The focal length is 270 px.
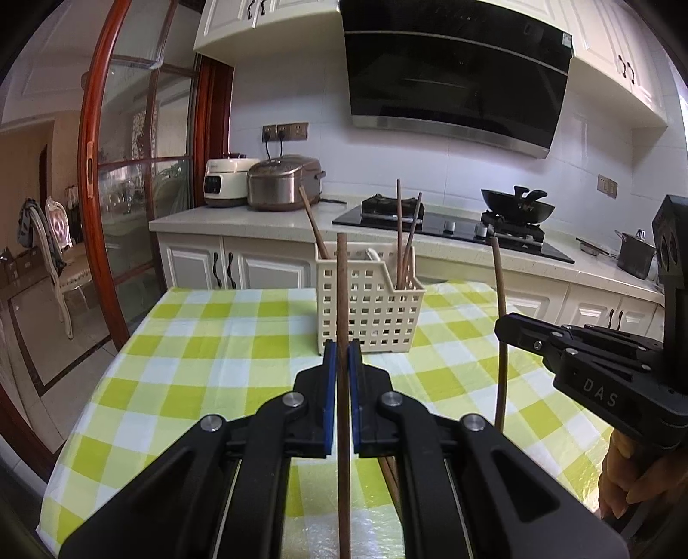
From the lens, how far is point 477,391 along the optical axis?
1.010 feet

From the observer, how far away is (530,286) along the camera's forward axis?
621mm

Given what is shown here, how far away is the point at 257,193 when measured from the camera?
3.019 feet

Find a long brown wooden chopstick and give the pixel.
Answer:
(343, 301)

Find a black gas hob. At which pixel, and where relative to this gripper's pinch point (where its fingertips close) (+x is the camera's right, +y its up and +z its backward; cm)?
(452, 228), offset (31.6, 19.3, -58.2)

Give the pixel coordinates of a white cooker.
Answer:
(226,181)

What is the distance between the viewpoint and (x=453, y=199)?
1.114 meters

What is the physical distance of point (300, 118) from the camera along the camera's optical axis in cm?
112.3

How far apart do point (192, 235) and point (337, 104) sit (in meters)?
0.881

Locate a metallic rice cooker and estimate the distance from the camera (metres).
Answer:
(284, 183), 0.899 metres

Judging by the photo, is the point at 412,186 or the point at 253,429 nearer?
the point at 253,429

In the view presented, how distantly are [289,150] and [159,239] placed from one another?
75.4cm

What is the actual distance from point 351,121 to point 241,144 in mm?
616

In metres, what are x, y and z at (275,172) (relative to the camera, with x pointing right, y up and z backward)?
(-0.243, 0.400, -0.877)

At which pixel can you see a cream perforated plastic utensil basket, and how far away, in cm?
(370, 301), 34.2 cm

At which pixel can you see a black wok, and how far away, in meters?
(518, 207), 0.706 meters

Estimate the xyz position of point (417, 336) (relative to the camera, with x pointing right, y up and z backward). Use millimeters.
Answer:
(126, -90, -429)

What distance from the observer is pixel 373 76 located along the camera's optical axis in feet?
2.627

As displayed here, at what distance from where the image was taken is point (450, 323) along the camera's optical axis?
1.538 feet

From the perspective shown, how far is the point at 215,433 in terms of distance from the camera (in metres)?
0.062

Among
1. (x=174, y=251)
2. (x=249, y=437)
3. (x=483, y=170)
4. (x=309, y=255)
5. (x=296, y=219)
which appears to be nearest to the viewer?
(x=249, y=437)

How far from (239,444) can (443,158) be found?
126.0cm

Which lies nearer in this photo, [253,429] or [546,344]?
[253,429]
